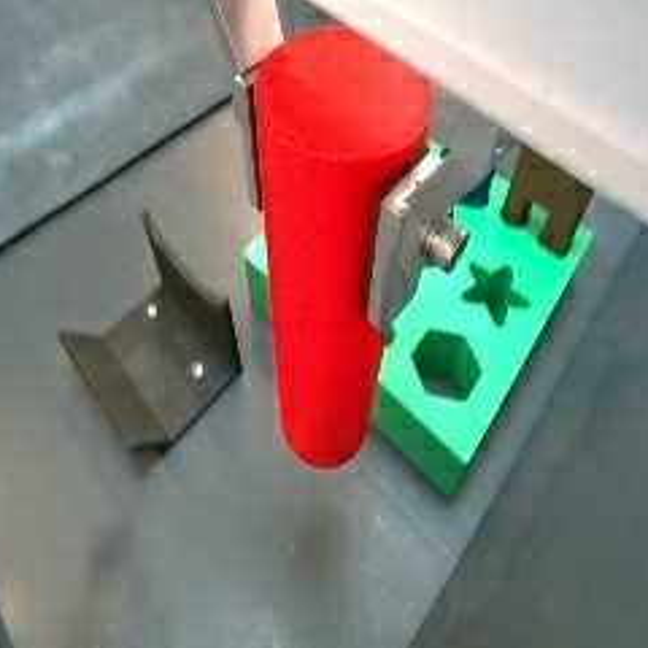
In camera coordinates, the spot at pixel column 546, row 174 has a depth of 35.3 centimeters.
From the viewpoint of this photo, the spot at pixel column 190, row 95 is 56.4 centimeters away.
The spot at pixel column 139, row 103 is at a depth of 53.0 centimeters.
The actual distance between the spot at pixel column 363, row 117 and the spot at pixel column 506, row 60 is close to 5.1 centimeters.
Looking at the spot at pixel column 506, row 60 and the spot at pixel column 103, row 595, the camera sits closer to the spot at pixel column 506, row 60.
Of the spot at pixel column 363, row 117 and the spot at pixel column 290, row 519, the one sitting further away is the spot at pixel column 290, row 519.
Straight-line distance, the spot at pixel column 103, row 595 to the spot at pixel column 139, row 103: 43.8 centimeters.
